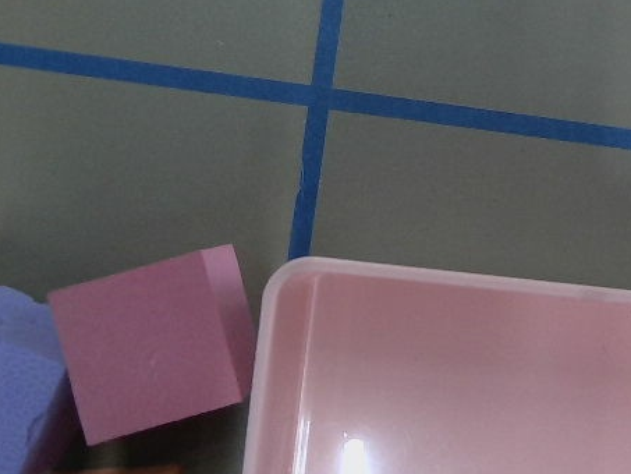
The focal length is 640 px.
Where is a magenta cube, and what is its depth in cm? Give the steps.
Location: (149, 340)
Endpoints: (138, 268), (180, 420)
Apparent size = √((180 - 138)² + (420 - 268)²) = 158 px
Actual size ≈ 6.0 cm
Distance = focal length · actual size / apparent size = 640 · 6.0 / 158 = 24.3 cm
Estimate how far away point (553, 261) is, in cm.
31.3
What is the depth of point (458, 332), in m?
0.307
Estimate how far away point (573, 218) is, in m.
0.313
